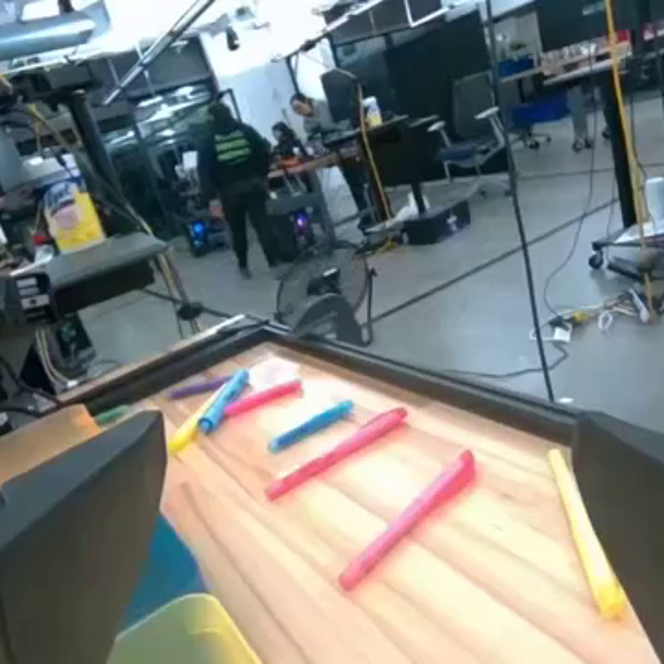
(1) Suppose the picture is reflected across a vertical line. Would the red marker at (456, 476) then sit to the right or left of the blue marker at (320, 421)?
Solution: Left
(2) Which way would a fan aimed from the red marker at (456, 476) at the blue marker at (320, 421) push the air, left or right as seen by the camera?
Solution: Left
